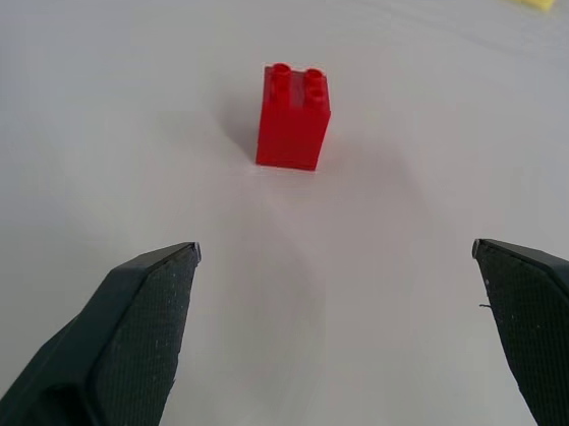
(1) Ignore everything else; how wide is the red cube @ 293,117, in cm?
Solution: 3.1 centimetres.
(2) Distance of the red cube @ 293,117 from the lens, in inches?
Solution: 7.3 inches.
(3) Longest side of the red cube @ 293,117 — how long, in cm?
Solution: 4.8 centimetres.
